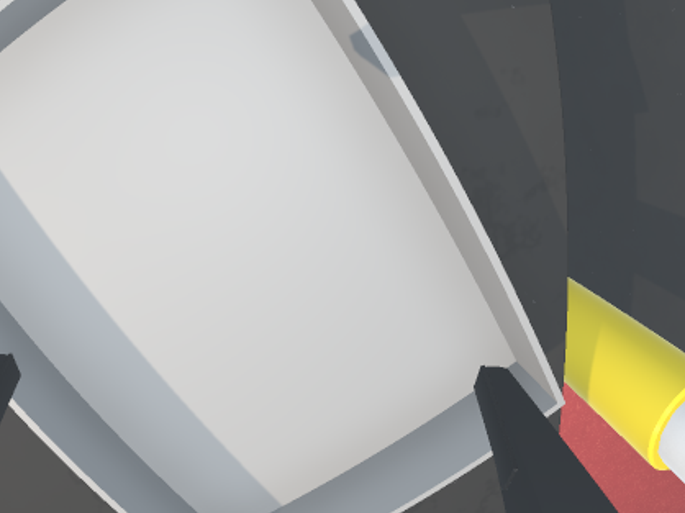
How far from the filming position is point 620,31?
0.613 m

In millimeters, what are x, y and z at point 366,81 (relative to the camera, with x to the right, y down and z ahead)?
(12, -82, 257)

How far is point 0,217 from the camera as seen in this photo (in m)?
0.247

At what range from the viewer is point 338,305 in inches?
11.82

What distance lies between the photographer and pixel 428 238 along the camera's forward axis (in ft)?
0.982

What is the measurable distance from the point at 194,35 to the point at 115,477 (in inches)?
9.05

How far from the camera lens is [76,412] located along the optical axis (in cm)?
27.2

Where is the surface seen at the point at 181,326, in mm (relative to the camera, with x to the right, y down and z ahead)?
(-84, 38, 285)

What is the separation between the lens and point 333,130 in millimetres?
270

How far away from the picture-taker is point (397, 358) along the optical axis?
319mm

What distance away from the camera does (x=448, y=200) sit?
0.259 m
